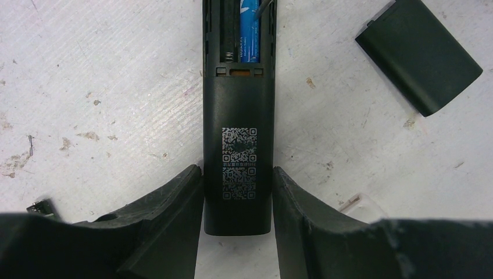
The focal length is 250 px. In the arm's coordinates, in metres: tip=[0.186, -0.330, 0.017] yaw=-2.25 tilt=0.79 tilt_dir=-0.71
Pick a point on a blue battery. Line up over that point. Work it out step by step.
Blue battery: at (245, 14)
Going straight down, the gripper lands at: (236, 171)
Gap right in the picture: about 0.005 m
Gap up in the picture: about 0.085 m
Picture right, in the arm's axes = (cos(yaw), sin(yaw)) = (cos(-2.25), sin(-2.25)) = (-0.628, -0.778)
Picture up, in the arm's axes = (-sin(yaw), cos(yaw)) = (0.778, -0.628)
Move = gap right * picture right + gap up * picture up = 0.005 * (-0.628, -0.778) + 0.085 * (0.778, -0.628) = (0.063, -0.057) m
Goal = tip + move = (0.186, -0.330) + (0.063, -0.057) = (0.249, -0.387) m
Length of the move = sqrt(0.063^2 + (-0.057)^2) = 0.085 m
Lined up already (within 0.02 m)? 0.085 >= 0.02, so no
